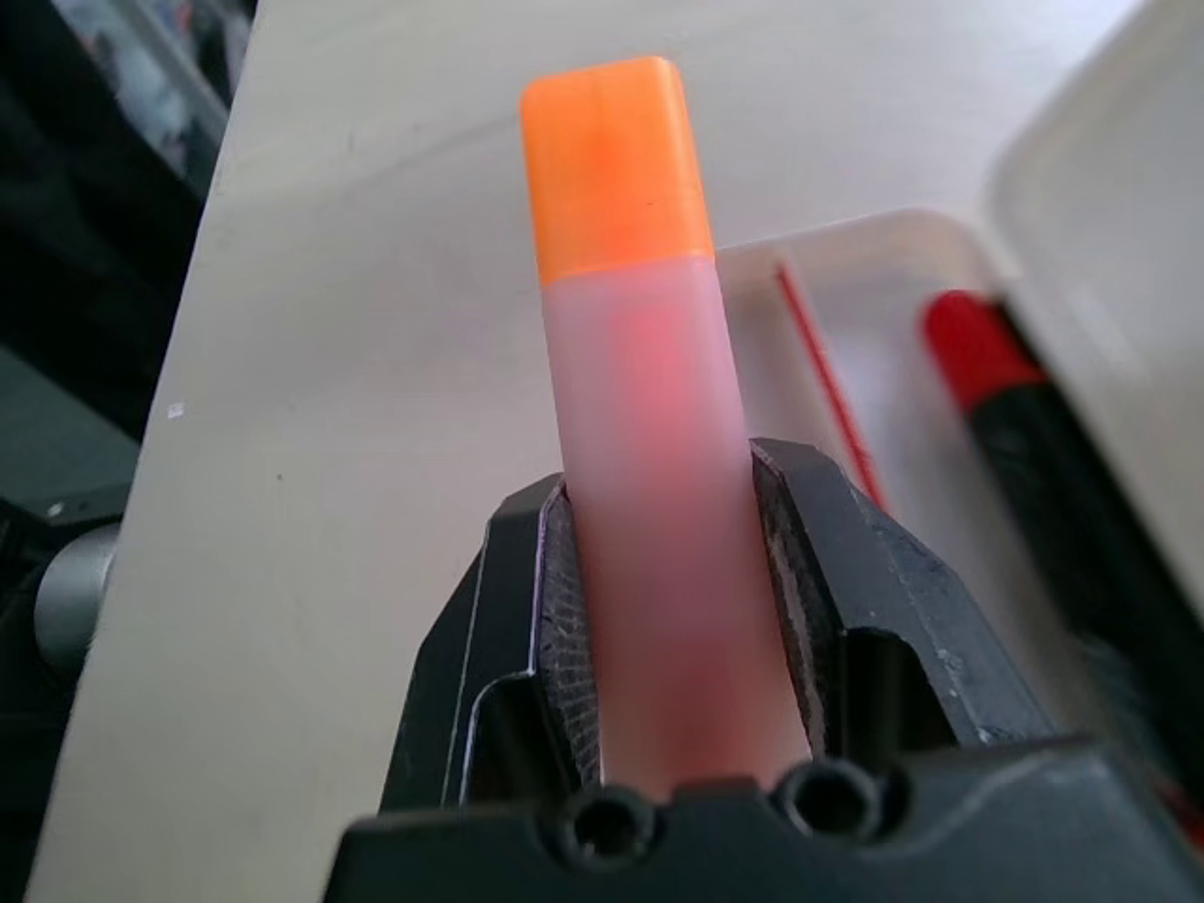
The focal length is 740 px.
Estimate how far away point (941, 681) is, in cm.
5.8
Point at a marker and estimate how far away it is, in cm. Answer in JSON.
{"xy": [697, 691], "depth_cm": 8.6}
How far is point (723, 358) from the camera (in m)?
0.094
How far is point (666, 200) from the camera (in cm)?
9.4
